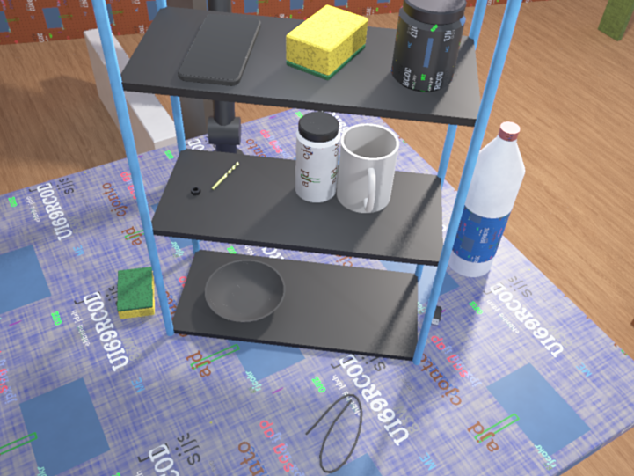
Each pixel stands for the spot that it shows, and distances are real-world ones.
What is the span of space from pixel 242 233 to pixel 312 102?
0.841 feet

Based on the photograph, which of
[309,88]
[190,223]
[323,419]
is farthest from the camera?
[323,419]

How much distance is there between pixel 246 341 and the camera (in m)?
1.084

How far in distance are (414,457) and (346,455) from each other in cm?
10.1

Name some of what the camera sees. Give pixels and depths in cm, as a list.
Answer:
- jar [317, 156]: 89.1 cm
- phone [220, 50]: 77.9 cm
- bowl [244, 290]: 114.1 cm

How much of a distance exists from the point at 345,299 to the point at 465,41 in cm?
49.6

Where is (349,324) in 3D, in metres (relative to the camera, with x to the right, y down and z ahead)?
(0.056, 0.148, 1.104)

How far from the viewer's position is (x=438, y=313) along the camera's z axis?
1130mm

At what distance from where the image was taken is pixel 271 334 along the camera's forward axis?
1.083 metres

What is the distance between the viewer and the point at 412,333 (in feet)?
3.592

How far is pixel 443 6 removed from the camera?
0.686m

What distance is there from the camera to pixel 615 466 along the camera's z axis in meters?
1.876

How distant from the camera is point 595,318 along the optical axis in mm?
2255

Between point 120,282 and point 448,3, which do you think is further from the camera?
point 120,282

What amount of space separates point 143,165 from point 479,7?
0.827 m

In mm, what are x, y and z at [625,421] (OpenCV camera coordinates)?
(487, 290, 1006)

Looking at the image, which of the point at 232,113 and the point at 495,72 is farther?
the point at 232,113

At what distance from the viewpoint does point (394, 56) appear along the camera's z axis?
746 mm
